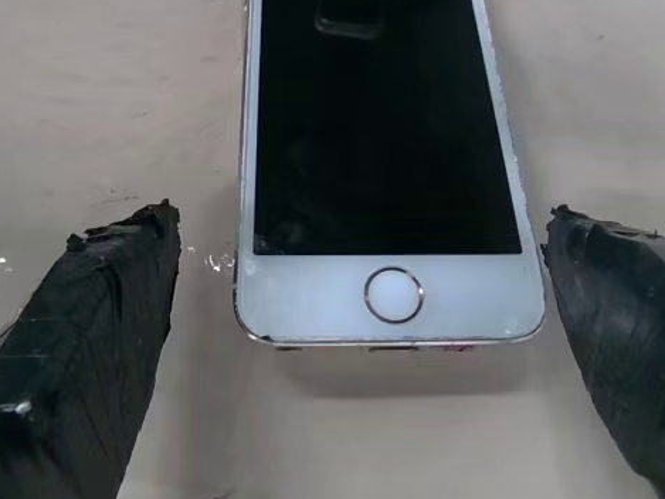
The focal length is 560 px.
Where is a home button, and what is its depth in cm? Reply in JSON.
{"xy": [393, 292], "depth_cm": 9.9}
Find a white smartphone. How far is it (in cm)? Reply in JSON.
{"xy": [387, 236], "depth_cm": 10.3}
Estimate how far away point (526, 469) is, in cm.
9.6
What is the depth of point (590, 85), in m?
0.132
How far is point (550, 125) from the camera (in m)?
0.128
